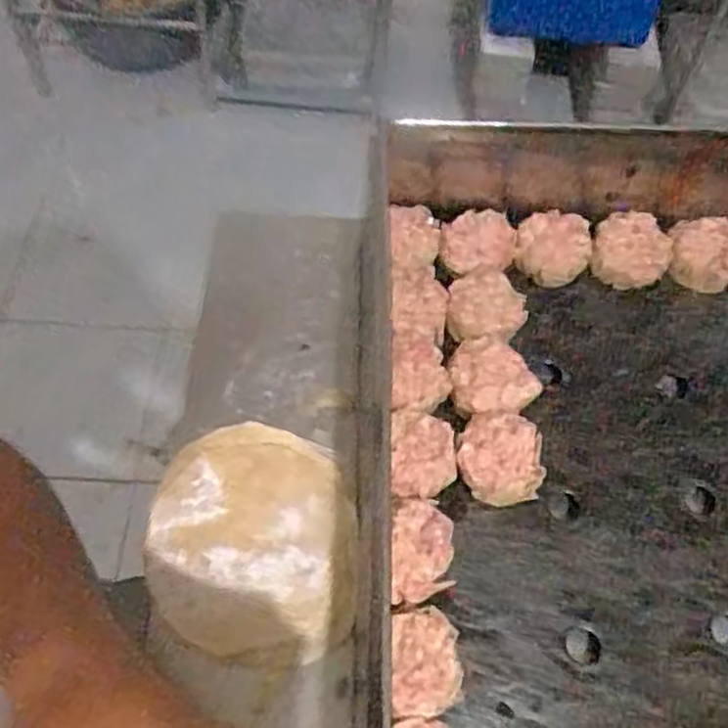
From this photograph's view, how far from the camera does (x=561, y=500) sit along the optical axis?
363 mm

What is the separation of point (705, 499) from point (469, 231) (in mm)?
184

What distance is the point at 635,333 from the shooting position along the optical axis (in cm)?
41.5

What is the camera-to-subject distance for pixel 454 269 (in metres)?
0.412

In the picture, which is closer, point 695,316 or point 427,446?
point 427,446

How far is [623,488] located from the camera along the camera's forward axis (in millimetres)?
373

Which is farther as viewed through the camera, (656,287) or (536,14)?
(656,287)

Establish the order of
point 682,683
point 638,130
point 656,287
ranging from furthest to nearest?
point 656,287, point 638,130, point 682,683

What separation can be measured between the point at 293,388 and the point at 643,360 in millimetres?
189

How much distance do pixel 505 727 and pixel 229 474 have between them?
16.6 centimetres

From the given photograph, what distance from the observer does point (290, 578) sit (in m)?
0.341

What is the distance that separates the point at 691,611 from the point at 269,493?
0.200 m

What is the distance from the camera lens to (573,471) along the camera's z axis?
0.374 m

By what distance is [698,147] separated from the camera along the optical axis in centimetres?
39.5

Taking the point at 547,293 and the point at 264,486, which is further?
the point at 547,293

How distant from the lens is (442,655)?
0.295m

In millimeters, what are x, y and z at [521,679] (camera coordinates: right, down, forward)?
(66, 133, 319)

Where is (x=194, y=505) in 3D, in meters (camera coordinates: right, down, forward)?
(-0.079, 0.066, 0.356)

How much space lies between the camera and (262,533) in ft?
1.156

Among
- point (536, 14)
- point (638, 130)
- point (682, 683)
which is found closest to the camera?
point (536, 14)

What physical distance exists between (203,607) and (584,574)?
6.82 inches

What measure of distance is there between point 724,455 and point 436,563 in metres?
0.171

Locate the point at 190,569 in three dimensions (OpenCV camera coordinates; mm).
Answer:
(-78, 92, 341)
